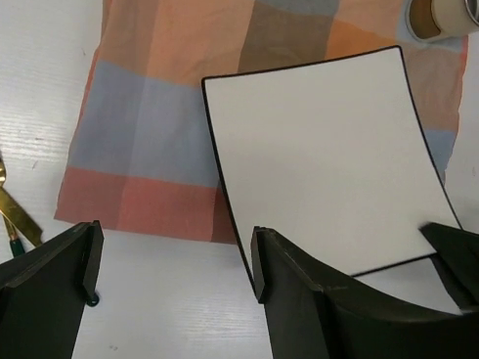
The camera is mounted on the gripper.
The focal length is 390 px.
(1) Splitting the image down the middle, would the left piece hold more or less of the dark green handle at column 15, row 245 than the right piece?
Solution: More.
(2) With y measured downward from the top of the image, whose center has the lower y number, the cup or the dark green handle?
Solution: The cup.
(3) If the dark green handle and the cup traded places, would the cup then be on the right or left of the dark green handle in the photo?
Solution: Left.
(4) If grasping right here misses the cup, should the retry be further to the left or right in the camera view?
Solution: Right.
